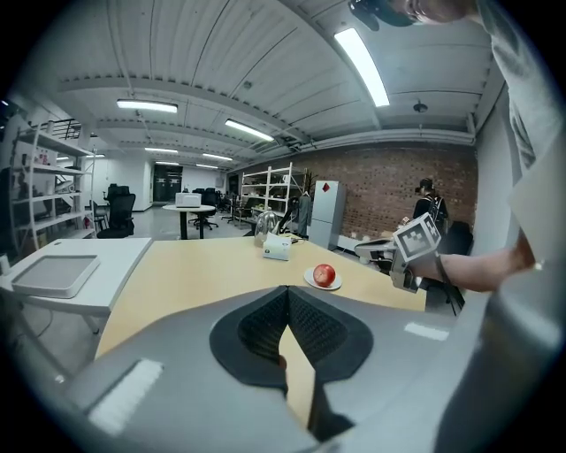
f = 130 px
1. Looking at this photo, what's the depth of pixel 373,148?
2.29 m.
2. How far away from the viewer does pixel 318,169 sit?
3.35 m.
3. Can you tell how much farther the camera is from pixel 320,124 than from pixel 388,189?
0.40 m.
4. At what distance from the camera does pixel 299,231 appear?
3.19 m.
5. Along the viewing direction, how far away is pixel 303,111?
2.20 m.
